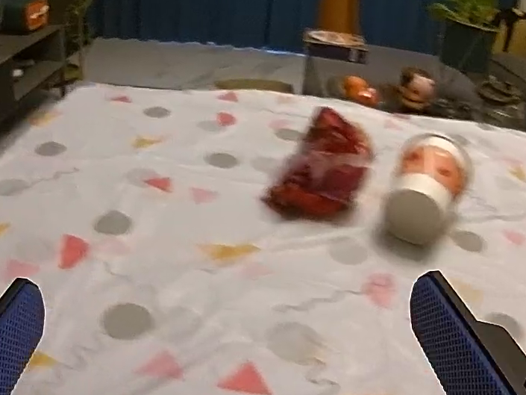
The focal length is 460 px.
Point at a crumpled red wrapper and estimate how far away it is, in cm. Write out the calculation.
Location: (321, 168)
Opposite edges: (298, 216), (354, 124)
Span in the image = √((354 - 298)² + (216 - 124)²) = 108 px
True span ≈ 9.1 cm
Depth = focal length · true span / span in the image = 460 · 9.1 / 108 = 38.8 cm
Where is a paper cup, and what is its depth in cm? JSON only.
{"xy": [425, 189], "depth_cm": 32.6}
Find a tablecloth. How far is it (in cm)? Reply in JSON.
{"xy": [204, 383], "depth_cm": 22.8}
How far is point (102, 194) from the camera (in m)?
0.386
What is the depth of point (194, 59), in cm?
289.8
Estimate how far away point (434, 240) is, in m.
0.352
